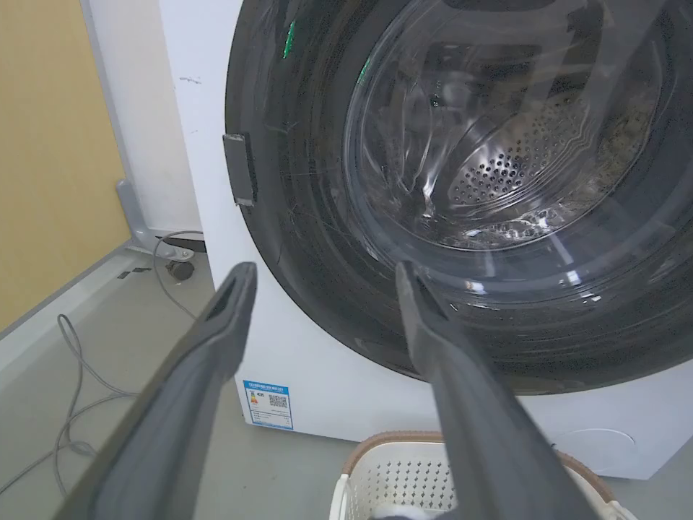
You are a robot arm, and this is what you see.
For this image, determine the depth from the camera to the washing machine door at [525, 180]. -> 13.9in
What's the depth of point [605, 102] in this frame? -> 12.0in
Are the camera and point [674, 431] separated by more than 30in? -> no
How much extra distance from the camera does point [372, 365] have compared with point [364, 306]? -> 3.0in
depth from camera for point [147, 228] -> 39.2in
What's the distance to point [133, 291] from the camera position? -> 36.1in
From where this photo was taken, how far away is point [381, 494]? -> 18.4in
